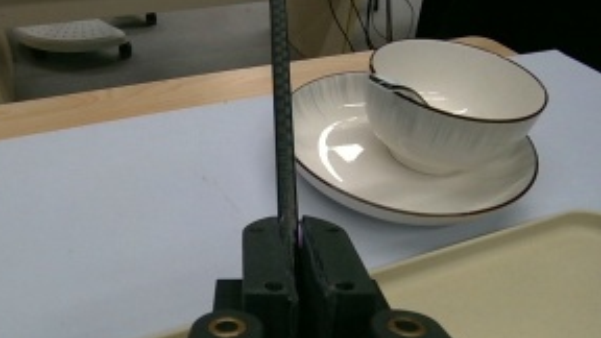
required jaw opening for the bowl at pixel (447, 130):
10.1 cm.
